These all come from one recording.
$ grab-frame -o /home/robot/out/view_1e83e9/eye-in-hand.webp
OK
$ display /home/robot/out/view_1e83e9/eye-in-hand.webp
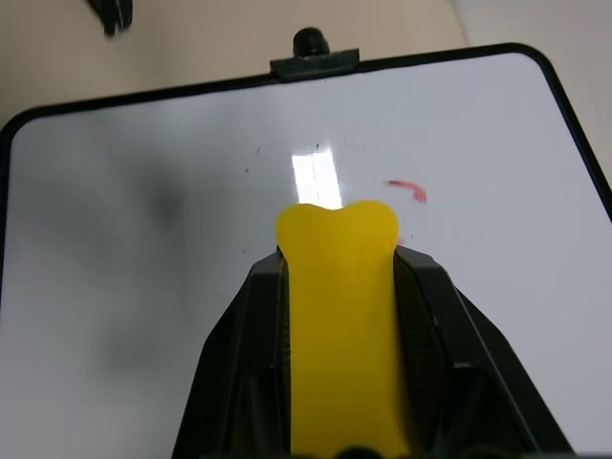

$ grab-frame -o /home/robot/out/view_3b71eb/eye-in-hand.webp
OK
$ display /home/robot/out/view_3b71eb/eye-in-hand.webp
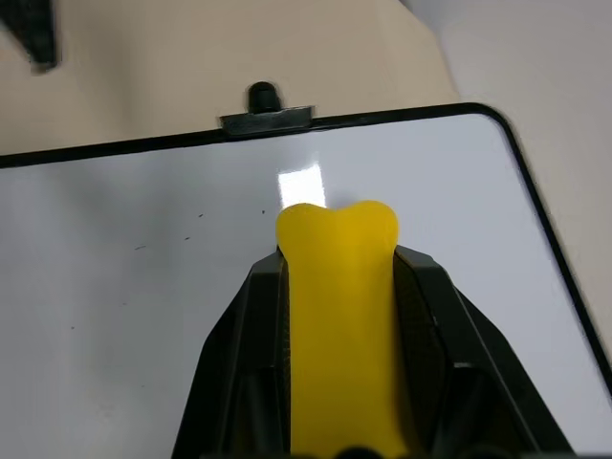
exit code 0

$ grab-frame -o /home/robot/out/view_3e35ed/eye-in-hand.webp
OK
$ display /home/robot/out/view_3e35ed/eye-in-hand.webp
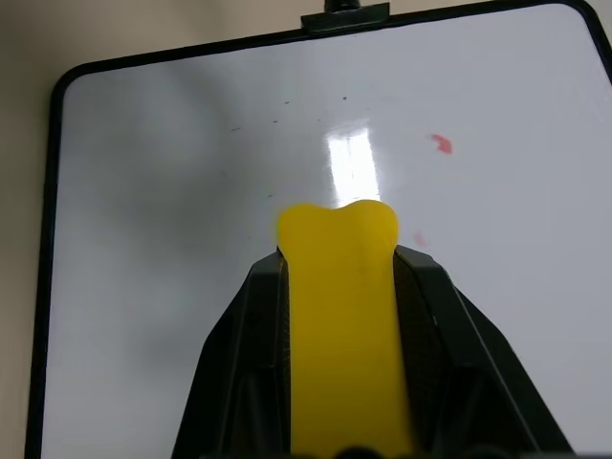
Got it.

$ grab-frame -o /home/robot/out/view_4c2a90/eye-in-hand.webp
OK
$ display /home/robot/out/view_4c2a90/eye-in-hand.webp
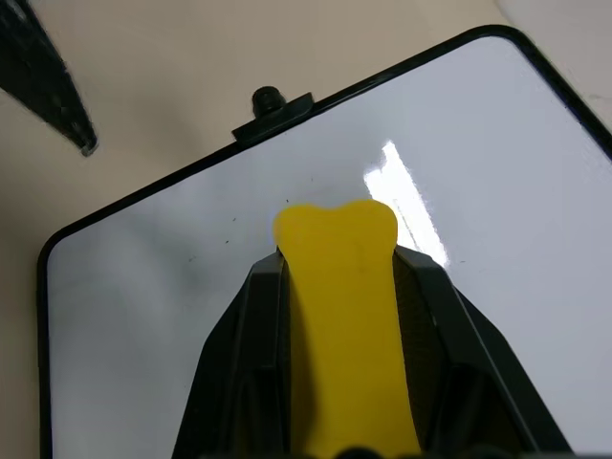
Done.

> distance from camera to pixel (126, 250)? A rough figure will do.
Roughly 5 inches from the viewpoint.
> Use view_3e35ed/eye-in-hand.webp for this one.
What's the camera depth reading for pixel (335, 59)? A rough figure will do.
Maybe 5 inches.
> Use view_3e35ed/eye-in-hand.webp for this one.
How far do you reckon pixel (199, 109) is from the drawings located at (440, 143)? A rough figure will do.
Just about 3 inches.
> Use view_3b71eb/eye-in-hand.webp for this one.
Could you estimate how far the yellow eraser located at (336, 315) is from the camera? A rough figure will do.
Close to 3 inches.
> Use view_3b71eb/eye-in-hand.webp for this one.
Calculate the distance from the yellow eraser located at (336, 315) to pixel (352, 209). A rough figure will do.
The distance is about 1 inch.
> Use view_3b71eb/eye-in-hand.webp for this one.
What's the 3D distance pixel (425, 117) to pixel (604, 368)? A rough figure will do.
About 4 inches apart.
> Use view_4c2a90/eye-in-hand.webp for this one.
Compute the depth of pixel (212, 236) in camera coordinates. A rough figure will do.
Looks like 5 inches.
